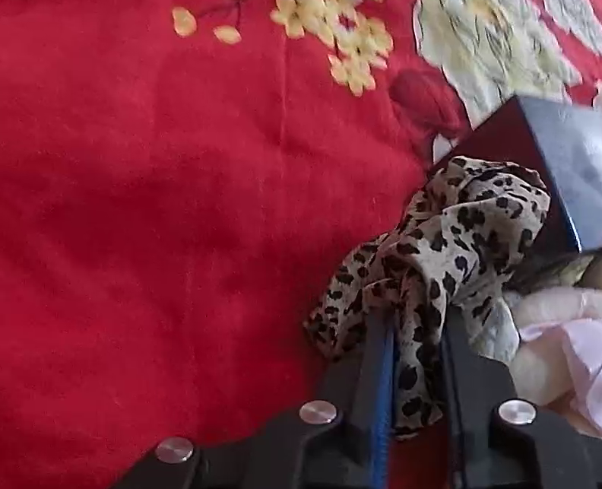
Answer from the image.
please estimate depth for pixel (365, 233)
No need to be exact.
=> approximately 19cm
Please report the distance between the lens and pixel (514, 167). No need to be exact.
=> approximately 14cm
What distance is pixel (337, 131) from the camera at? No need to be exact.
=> approximately 20cm
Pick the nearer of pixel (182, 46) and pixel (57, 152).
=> pixel (57, 152)
